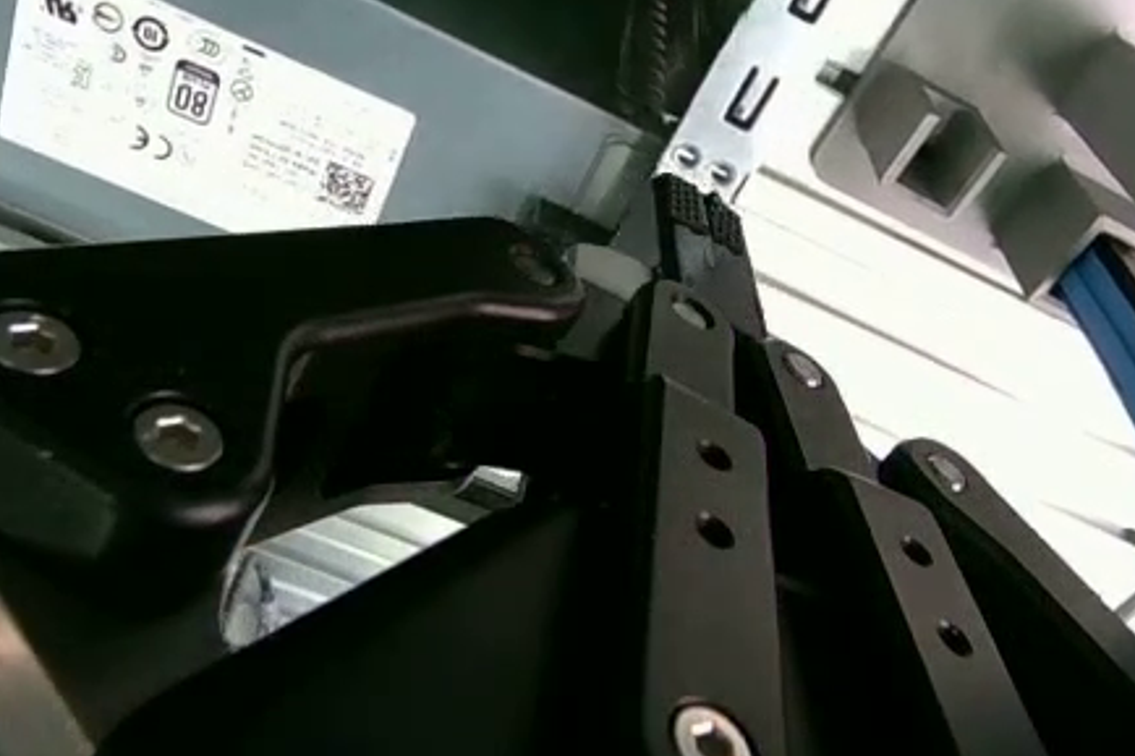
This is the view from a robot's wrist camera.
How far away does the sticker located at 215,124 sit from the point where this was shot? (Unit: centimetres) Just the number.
20.7
